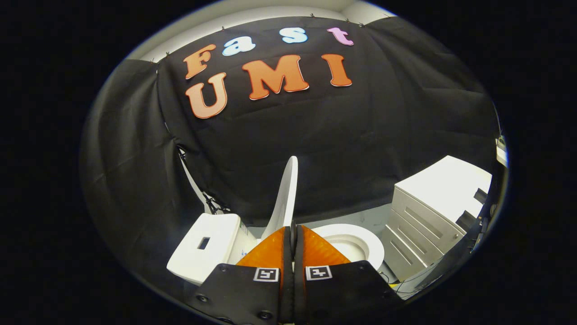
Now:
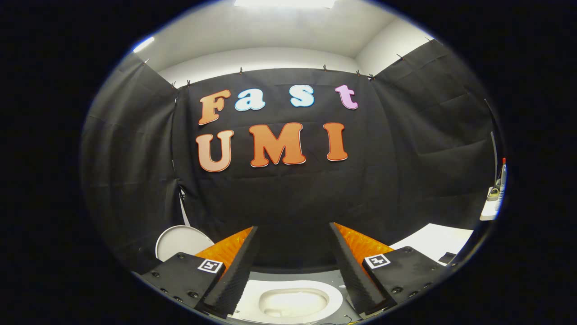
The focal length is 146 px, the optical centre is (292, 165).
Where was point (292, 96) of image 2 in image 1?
[283, 36]
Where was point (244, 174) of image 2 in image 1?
[244, 110]
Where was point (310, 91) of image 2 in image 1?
[301, 31]
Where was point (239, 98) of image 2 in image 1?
[225, 47]
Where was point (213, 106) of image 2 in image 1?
[199, 60]
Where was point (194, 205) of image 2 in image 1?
[198, 162]
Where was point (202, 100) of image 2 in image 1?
[185, 59]
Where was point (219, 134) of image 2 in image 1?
[210, 80]
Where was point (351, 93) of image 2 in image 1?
[345, 33]
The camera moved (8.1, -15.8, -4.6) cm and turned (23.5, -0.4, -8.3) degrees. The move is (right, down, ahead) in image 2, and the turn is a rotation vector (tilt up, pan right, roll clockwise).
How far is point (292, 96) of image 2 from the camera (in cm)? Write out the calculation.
Match in image 1: (283, 36)
Lens distortion: too large to triangulate
Depth ≈ 111.5 cm
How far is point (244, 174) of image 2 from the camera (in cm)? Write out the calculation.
Match in image 1: (244, 110)
Lens distortion: too large to triangulate
Depth ≈ 110.3 cm
